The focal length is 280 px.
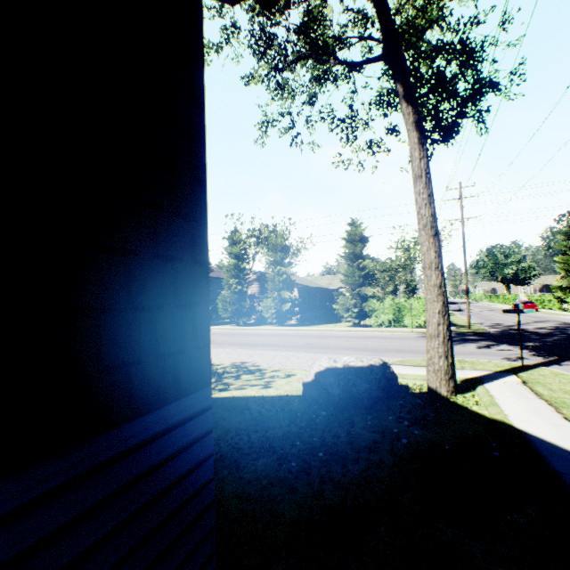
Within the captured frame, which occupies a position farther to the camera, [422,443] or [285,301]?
[285,301]

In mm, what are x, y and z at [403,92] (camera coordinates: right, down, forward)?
(3665, -5989, 8852)

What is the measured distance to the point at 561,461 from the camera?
496cm

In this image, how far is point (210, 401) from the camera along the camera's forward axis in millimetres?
2035

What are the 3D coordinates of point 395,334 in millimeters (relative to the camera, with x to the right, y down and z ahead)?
(8657, 3859, 22250)

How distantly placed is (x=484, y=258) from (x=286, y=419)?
76.1 m

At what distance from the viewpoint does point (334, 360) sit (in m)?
8.98

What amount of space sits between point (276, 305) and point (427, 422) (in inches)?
934

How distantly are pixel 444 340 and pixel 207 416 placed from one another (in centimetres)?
858

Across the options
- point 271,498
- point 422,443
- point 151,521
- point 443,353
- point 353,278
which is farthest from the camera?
point 353,278

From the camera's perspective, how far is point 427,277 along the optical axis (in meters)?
8.93

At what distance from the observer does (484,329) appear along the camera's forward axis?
22188 mm

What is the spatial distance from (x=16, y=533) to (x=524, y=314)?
46.5 meters

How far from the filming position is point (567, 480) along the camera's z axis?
448 cm

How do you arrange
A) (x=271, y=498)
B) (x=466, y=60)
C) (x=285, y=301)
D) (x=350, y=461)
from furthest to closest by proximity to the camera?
(x=285, y=301) → (x=466, y=60) → (x=350, y=461) → (x=271, y=498)

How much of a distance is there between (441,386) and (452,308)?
143 ft

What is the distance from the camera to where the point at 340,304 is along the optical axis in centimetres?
2756

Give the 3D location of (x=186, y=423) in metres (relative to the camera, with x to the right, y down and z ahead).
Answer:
(-0.63, 0.88, 1.82)

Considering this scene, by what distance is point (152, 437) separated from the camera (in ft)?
5.19

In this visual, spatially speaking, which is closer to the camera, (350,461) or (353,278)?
(350,461)

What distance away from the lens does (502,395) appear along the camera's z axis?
8.17 metres

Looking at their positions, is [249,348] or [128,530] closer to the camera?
[128,530]

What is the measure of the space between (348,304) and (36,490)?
27234mm
